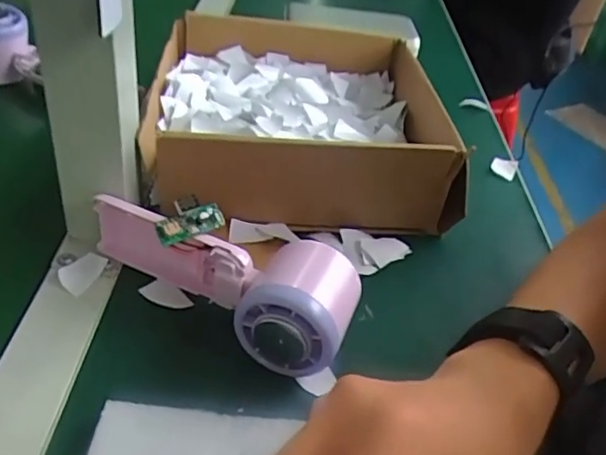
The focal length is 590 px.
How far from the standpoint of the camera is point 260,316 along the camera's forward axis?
302 millimetres

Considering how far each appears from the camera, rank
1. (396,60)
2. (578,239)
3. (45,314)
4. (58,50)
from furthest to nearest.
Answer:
(396,60) > (578,239) > (45,314) > (58,50)

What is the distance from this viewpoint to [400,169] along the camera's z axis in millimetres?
399

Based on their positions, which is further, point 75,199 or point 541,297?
point 75,199

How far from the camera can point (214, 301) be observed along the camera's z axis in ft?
1.132

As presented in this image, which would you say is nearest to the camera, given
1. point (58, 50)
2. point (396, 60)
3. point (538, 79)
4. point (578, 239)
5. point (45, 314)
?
point (58, 50)

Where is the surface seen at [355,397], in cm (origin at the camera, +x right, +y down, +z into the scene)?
(1.8, 5.9, 20.4)

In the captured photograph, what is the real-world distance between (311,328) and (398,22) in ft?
1.487

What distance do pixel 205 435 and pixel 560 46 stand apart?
4.631 ft

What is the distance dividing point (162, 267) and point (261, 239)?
0.071 metres

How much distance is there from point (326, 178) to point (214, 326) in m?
0.125

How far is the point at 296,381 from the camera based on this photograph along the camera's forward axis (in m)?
0.315

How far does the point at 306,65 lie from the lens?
509 millimetres

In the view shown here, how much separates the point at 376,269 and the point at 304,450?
209 millimetres

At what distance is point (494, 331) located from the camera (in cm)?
27.9

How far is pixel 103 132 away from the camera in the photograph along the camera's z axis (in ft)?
1.089

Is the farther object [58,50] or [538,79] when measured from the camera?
[538,79]

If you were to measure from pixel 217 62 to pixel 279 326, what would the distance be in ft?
0.936

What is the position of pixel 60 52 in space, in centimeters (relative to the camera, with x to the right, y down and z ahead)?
(-12.3, -8.9, 30.1)

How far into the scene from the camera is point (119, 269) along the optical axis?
1.189 feet

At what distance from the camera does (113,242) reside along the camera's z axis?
36.4 centimetres

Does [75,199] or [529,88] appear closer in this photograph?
[75,199]

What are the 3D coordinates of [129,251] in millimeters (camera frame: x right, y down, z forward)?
(-106, 15, 362)
